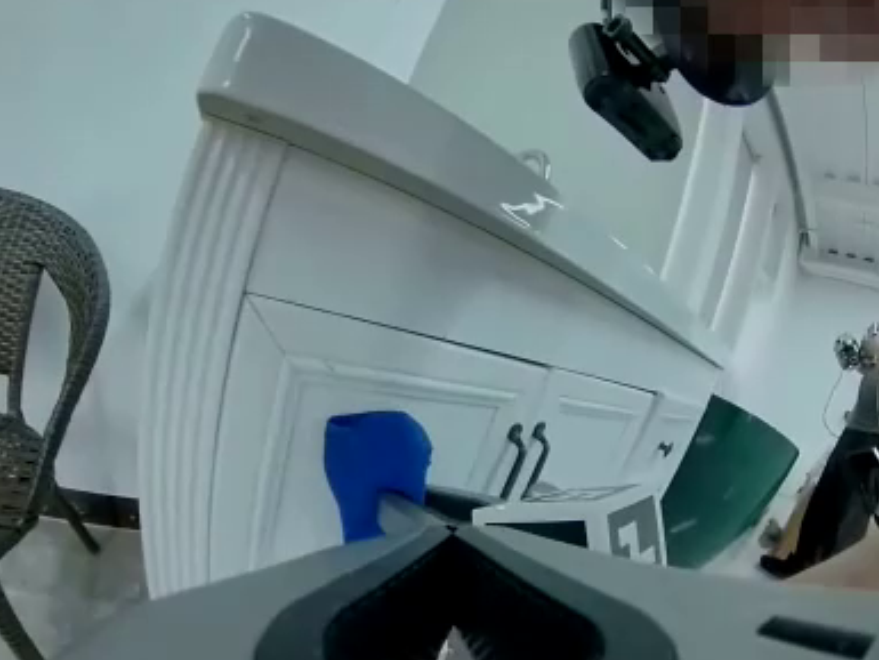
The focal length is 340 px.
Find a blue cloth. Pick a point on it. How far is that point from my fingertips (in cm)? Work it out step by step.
Where the fingertips would meet: at (481, 519), depth ≈ 11.0 cm
Blue cloth: at (375, 455), depth ≈ 25.5 cm
Ahead = object depth - fingertip depth = 25.5 - 11.0 = 14.5 cm
Right of the fingertips ≈ -7.1 cm
Down from the fingertips ≈ 1.9 cm
Distance = sqrt(ahead^2 + right^2 + down^2) = sqrt(14.5^2 + (-7.1)^2 + 1.9^2) = 16.3 cm
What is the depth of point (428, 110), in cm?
17.4
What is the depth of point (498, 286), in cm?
28.5
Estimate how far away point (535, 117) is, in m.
0.973
